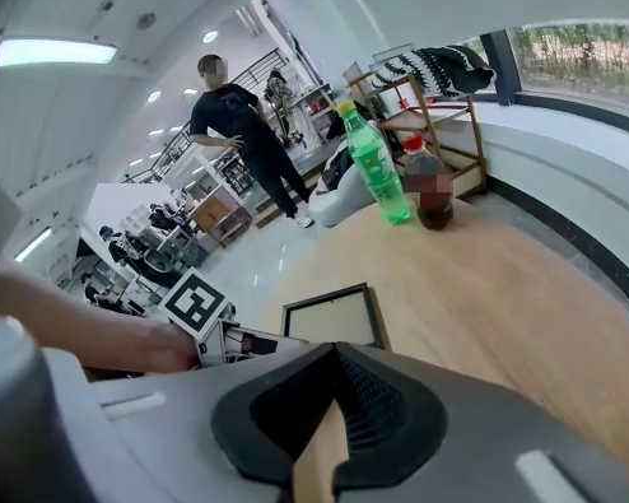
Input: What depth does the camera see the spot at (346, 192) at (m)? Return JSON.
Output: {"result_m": 1.276}
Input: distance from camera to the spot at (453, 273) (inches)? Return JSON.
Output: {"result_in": 8.8}
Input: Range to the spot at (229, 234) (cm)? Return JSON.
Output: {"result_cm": 319.0}
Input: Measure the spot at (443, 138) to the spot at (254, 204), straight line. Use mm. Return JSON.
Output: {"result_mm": 2834}
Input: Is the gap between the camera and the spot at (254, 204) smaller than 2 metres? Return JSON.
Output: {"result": false}
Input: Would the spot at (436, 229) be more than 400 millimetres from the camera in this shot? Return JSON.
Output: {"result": false}
